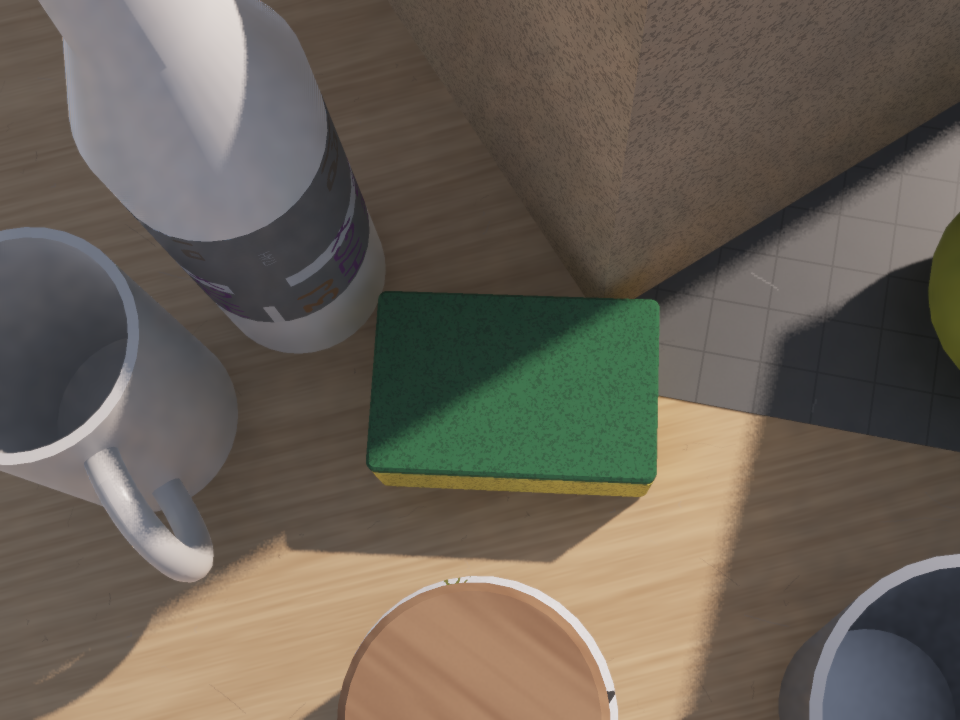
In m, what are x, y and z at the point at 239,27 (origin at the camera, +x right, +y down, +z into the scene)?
(-0.053, -0.073, 0.263)

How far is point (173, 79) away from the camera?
25.2cm

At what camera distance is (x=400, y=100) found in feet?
1.440

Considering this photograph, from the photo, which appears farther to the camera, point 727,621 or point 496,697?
point 727,621

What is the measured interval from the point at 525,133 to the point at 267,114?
0.352 ft

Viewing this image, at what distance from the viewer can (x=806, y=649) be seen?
0.338m

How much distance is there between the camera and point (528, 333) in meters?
0.376

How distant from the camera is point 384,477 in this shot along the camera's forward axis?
38.2 cm

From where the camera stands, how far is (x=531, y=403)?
14.58 inches

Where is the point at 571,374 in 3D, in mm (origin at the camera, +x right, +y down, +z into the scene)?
(29, 5, 372)

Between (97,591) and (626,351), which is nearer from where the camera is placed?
(626,351)

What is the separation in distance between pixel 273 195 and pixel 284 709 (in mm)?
181

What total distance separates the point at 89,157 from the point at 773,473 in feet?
0.784

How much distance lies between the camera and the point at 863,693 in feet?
1.231

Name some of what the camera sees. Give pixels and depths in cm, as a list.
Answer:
- mug (144, 413): 32.8 cm

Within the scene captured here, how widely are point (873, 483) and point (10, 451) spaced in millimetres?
274

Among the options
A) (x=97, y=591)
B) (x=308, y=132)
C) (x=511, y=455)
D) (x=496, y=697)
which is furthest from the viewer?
(x=97, y=591)

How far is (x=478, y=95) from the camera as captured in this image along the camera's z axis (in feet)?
1.291
